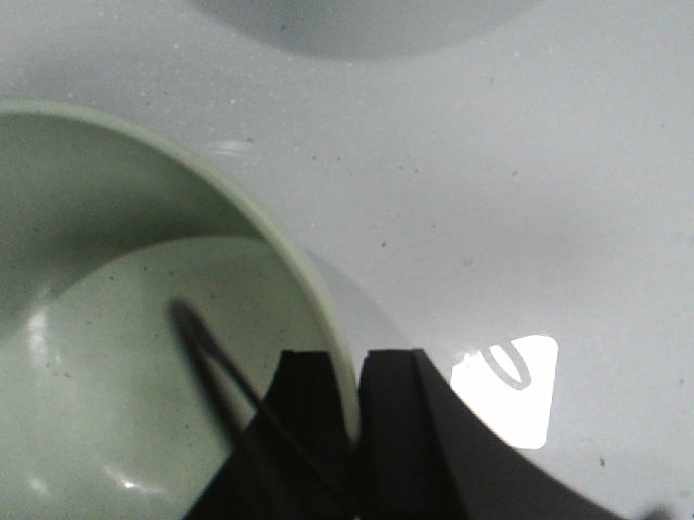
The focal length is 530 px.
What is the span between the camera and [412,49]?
6.17 inches

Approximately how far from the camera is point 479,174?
0.523 feet

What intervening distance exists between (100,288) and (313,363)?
8.4 cm

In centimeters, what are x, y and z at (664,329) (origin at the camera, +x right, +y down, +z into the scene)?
(9.5, 2.4, 16.0)

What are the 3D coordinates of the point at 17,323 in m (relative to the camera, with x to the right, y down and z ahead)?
(-0.094, 0.022, 0.155)

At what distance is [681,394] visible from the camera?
162mm

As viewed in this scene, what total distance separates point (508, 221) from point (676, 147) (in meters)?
0.050

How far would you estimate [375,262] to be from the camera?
166 mm

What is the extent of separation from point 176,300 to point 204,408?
1.31 inches

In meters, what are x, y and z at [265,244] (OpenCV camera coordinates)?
(-0.023, -0.001, 0.155)

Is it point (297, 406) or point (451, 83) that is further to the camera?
point (451, 83)

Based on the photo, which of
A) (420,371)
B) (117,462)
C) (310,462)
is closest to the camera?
(310,462)

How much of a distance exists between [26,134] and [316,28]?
83 mm

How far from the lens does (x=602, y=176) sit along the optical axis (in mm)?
156

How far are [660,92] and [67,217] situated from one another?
16.8cm

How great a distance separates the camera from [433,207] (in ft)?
0.531

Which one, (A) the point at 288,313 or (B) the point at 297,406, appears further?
(A) the point at 288,313

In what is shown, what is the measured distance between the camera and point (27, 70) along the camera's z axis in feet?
0.552

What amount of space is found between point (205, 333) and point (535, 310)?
99 mm

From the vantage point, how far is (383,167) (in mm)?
162

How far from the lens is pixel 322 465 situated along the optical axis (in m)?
0.079

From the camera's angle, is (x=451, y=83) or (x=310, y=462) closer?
(x=310, y=462)

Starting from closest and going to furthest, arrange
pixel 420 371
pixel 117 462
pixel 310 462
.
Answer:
pixel 310 462 < pixel 420 371 < pixel 117 462
